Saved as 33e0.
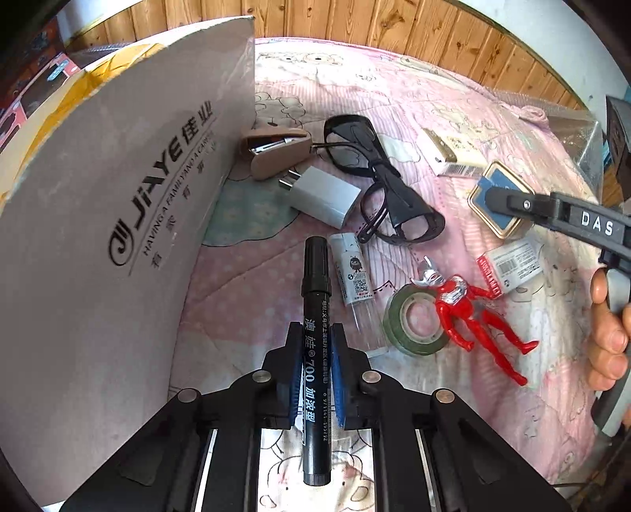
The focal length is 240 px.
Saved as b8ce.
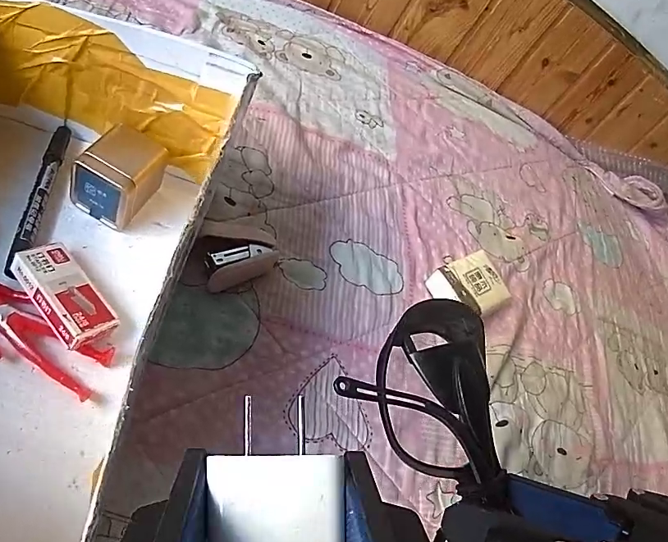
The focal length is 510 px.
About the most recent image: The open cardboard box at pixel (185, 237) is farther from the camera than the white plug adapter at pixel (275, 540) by 10 centimetres.
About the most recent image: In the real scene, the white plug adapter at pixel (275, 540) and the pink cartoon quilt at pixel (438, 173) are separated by 49 centimetres, point to point.
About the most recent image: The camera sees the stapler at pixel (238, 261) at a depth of 34 centimetres.
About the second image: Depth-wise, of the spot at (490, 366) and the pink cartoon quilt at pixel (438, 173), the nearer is the spot at (490, 366).
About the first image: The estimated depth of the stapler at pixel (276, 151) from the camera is 17 centimetres.
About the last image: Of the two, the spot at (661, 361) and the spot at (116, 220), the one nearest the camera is the spot at (116, 220).
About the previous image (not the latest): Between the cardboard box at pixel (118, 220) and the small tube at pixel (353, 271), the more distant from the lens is the small tube.
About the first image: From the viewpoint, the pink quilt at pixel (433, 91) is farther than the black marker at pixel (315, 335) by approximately 21 centimetres.
